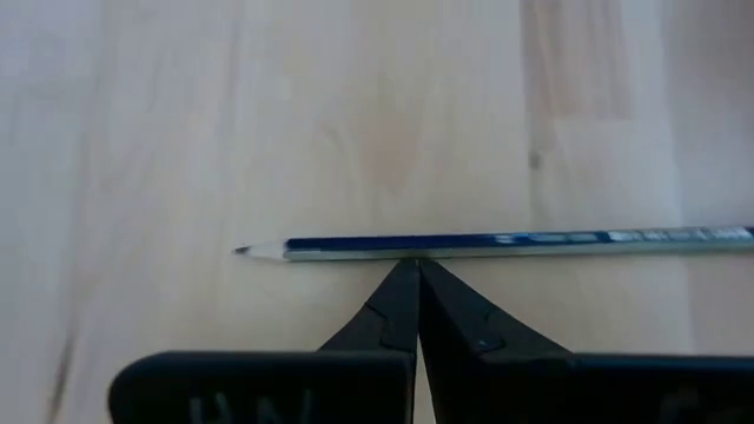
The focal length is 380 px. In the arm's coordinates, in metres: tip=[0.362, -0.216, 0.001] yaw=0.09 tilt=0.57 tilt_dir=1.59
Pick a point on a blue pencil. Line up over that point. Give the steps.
Blue pencil: pixel (692, 239)
Spot straight below the gripper: (414, 283)
Offset right in the image: about 0.085 m
Offset up in the image: about 0.012 m
Image right, in the arm's axes = (cos(yaw), sin(yaw)) = (cos(0.09), sin(0.09)) = (0.996, 0.090)
Image up, in the arm's axes = (-sin(yaw), cos(yaw)) = (-0.090, 0.996)
Move = offset right * image right + offset up * image up = 0.085 * (0.996, 0.090) + 0.012 * (-0.090, 0.996) = (0.084, 0.020) m
Target = tip + move = (0.362, -0.216) + (0.084, 0.020) = (0.446, -0.196) m
Length of the move = sqrt(0.084^2 + 0.020^2) = 0.086 m
Lined up already (within 0.02 m)? 0.086 >= 0.02, so no
